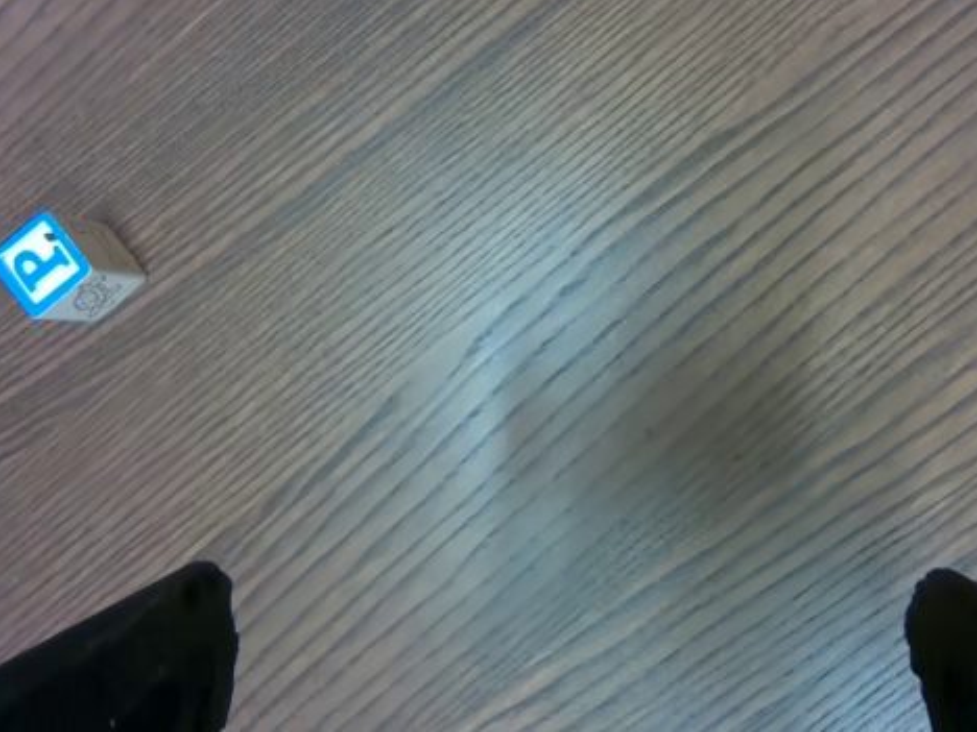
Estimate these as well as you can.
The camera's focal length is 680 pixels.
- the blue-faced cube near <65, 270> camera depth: 24.9cm
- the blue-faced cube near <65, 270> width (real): 4.2cm
